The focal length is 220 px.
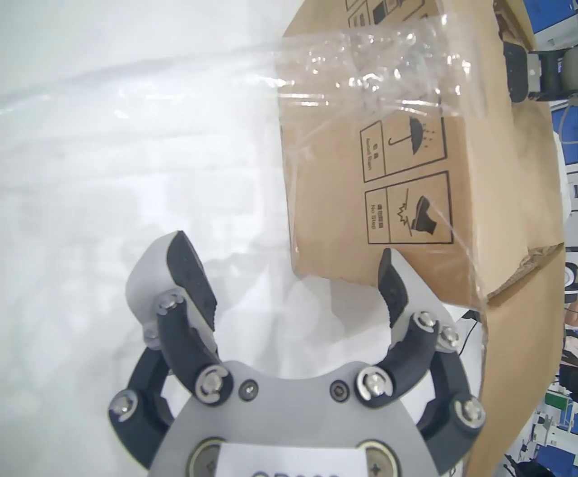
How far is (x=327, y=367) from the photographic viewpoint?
0.245m

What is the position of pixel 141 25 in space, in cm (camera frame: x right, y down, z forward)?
(-12.6, -17.4, 16.0)

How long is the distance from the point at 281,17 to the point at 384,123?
21.6 cm

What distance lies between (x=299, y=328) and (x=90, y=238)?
0.196 meters

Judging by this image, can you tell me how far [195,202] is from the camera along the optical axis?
181mm

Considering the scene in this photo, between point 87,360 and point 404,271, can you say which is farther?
point 87,360

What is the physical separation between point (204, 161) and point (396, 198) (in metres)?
0.157

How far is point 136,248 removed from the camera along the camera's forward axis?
0.523 ft

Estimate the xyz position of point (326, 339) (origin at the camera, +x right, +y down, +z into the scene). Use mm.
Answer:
(37, 116, 246)

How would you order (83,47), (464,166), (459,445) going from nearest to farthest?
(459,445)
(464,166)
(83,47)

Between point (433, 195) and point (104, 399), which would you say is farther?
point (104, 399)

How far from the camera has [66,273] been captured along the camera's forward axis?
0.138 meters

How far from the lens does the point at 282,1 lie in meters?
0.225

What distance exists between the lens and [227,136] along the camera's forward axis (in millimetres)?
195

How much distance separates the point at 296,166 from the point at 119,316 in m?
0.188

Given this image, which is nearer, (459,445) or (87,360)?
(459,445)

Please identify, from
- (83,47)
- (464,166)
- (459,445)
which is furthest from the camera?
(83,47)

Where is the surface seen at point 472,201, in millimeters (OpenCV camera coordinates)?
(74, -16, 88)

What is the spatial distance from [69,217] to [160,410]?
5.94 inches

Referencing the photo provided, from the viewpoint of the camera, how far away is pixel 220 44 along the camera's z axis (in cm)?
19.2

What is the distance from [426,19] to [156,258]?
0.165 m

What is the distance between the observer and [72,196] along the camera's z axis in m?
0.141

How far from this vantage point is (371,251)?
0.136 m
